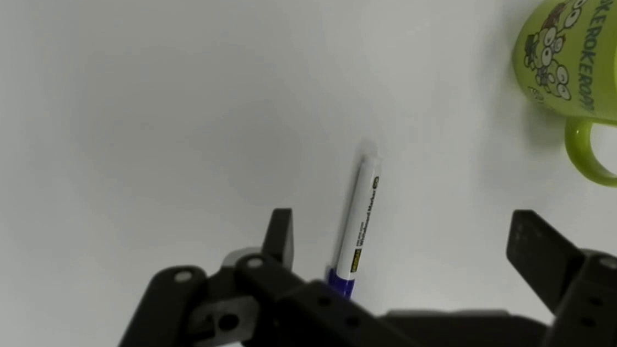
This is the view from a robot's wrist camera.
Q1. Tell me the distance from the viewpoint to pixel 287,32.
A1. Approx. 0.266 meters.

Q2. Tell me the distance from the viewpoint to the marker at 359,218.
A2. Approx. 0.292 meters.

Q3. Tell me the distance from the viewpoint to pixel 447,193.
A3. Approx. 0.296 meters.

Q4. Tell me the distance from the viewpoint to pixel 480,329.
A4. Approx. 0.090 meters.

